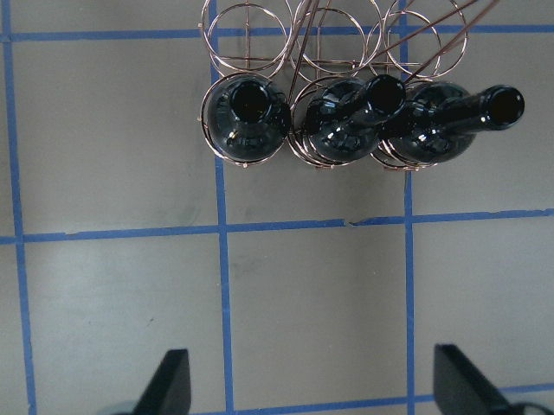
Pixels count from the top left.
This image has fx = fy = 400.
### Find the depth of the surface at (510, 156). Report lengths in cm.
~51.9 cm

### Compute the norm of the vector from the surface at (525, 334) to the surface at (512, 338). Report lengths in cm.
~1.9 cm

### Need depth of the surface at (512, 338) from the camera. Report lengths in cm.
~53.4 cm

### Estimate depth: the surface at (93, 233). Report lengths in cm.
~48.7 cm

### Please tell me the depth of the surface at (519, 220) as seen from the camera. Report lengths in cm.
~52.5 cm

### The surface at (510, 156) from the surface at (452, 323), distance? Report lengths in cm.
~23.2 cm

